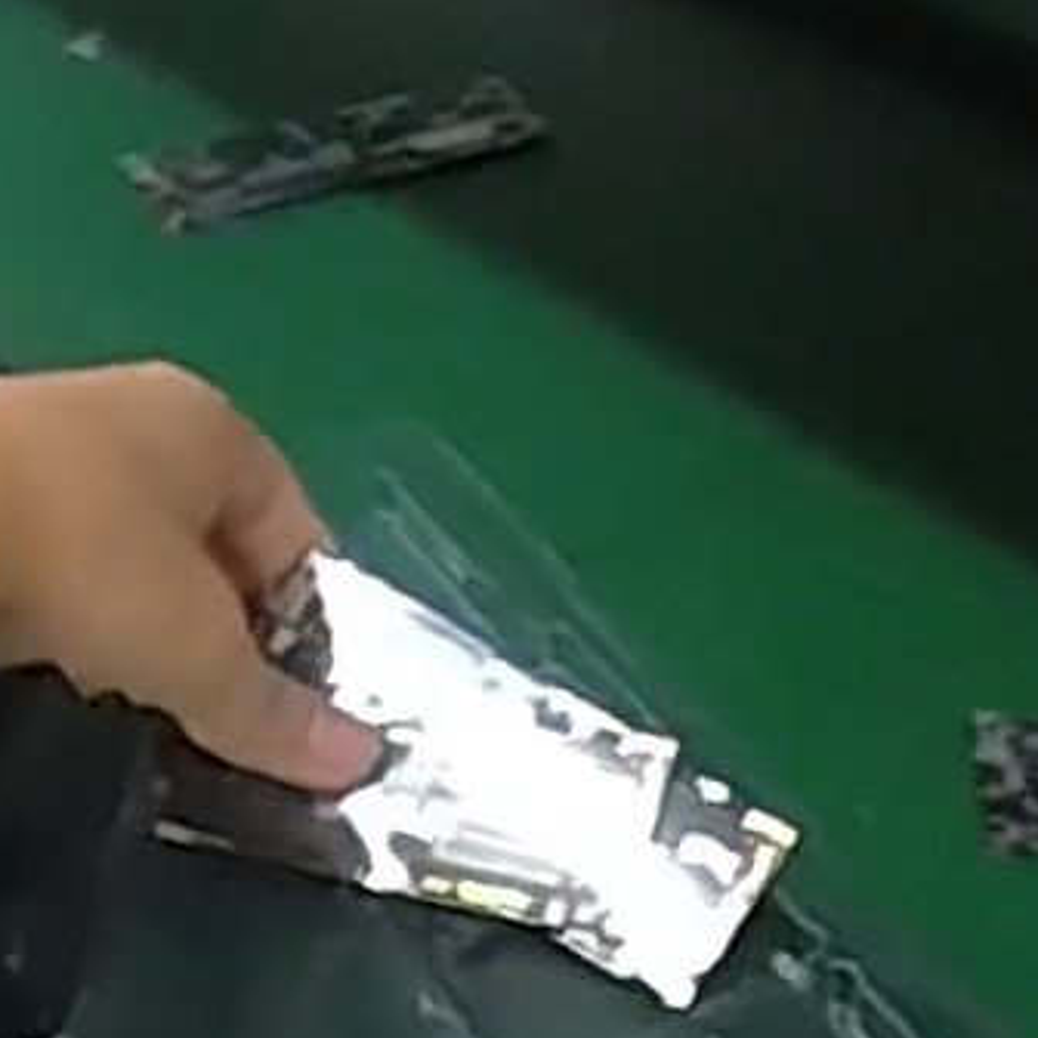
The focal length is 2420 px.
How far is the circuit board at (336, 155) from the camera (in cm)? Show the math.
Opposite edges: (145, 198), (529, 104)
Actual span ≈ 12.2 cm
Apparent span = sqrt((529 - 145)^2 + (198 - 104)^2) = 395 px
Depth = focal length * actual span / apparent span = 2420 * 12.2 / 395 = 74.7 cm
